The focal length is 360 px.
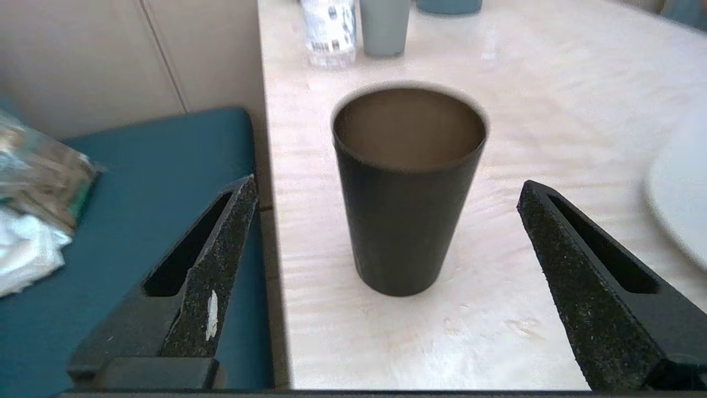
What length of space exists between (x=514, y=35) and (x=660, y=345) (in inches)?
23.09

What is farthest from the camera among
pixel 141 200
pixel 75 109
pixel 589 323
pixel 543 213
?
pixel 75 109

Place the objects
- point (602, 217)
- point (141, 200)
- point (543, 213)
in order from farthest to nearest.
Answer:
point (141, 200)
point (602, 217)
point (543, 213)

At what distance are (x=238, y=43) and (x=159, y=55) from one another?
205 millimetres

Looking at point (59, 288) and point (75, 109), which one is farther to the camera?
point (75, 109)

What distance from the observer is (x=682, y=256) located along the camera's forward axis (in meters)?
0.248

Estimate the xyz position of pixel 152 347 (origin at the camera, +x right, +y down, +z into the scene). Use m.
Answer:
(-0.036, 0.026, 0.065)

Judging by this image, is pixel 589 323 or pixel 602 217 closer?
pixel 589 323

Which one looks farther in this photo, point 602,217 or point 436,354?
point 602,217

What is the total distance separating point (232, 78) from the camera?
1035 mm

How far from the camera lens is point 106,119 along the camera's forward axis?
1.002 metres

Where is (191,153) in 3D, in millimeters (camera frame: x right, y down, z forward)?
(-367, -115, 817)

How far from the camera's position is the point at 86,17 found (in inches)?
33.09

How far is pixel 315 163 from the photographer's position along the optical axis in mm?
334

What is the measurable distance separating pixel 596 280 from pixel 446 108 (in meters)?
0.143

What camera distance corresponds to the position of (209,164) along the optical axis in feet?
2.561

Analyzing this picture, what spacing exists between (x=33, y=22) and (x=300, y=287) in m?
1.010

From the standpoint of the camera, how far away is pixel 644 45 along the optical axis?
1.643 ft

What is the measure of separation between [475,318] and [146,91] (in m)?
1.070

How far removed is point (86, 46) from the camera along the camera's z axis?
877 millimetres

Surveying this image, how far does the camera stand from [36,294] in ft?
1.851

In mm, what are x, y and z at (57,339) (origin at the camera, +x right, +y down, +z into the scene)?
(-416, 189, 506)

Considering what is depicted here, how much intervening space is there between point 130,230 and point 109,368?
69.6cm
